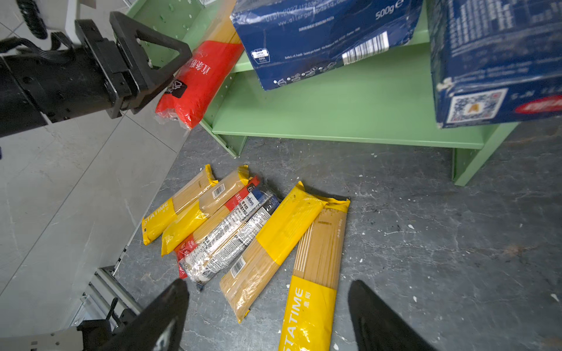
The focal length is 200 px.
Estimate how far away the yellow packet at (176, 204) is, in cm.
57.6
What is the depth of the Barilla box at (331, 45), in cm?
16.5
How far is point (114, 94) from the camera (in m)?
0.195
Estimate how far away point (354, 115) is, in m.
0.336
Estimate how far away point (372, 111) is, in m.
0.325
